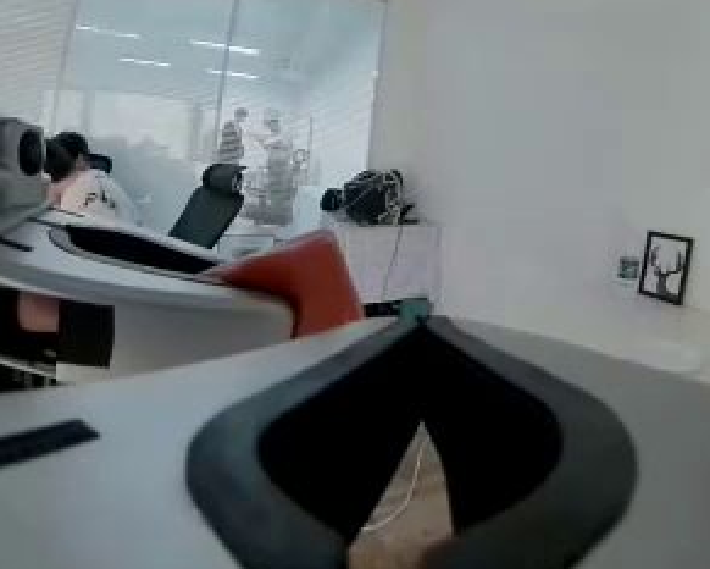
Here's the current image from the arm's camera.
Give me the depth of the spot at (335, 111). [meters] 2.413 m
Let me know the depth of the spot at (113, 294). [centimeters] 10.0 cm
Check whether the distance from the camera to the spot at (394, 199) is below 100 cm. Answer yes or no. no
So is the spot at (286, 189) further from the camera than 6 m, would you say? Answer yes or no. no
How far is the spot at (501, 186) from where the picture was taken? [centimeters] 159.6 cm
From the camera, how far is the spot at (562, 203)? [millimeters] 1253 mm
